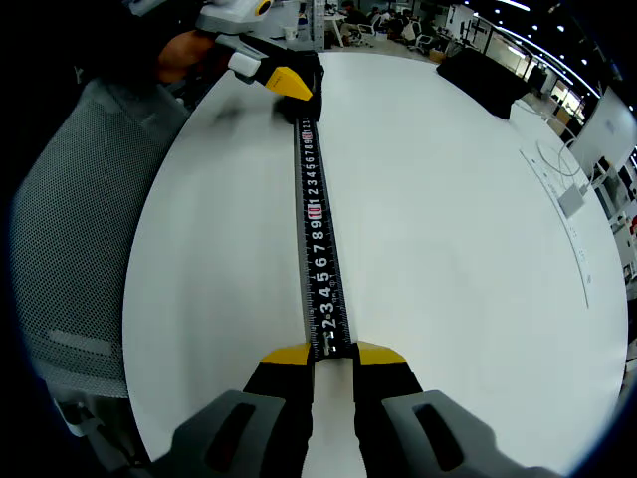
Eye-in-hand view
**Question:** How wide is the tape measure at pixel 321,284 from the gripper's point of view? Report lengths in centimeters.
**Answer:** 2.4 centimeters, roughly.

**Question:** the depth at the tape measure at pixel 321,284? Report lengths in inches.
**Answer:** The tape measure at pixel 321,284 sits about 5.1 inches away.

